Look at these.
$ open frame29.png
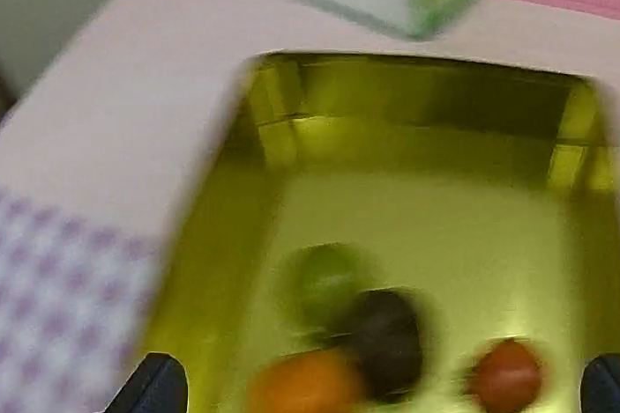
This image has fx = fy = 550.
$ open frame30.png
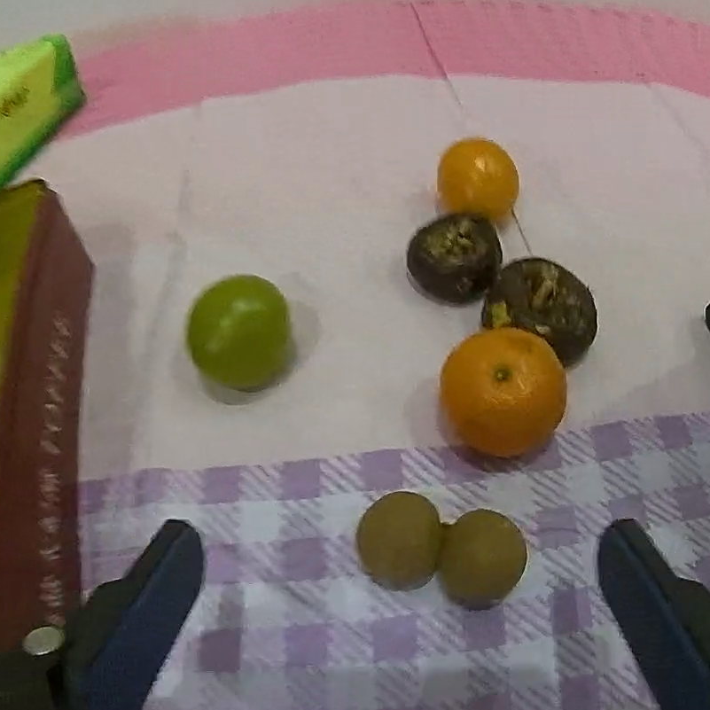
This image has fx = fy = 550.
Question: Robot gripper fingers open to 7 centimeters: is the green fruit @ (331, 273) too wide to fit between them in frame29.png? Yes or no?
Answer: no

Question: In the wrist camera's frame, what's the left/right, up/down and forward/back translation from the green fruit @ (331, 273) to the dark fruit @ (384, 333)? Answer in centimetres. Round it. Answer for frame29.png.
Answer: right by 2, down by 2, back by 1

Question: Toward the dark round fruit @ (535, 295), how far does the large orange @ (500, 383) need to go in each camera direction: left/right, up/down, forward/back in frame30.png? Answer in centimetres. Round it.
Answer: right by 2, up by 3, forward by 2

